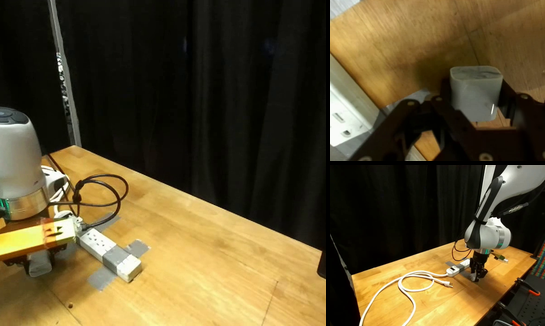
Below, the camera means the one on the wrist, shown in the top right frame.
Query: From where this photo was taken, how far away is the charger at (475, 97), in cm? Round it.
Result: Around 13 cm.
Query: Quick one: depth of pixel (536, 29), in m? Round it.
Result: Pixel (536, 29) sits about 0.14 m away.
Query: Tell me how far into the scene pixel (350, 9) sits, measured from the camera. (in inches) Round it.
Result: Depth: 5 in.
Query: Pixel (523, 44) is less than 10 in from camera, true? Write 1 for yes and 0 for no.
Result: 1
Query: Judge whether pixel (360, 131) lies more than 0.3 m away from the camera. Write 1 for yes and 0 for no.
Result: 0
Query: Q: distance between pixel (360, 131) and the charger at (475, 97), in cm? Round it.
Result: That's roughly 10 cm.
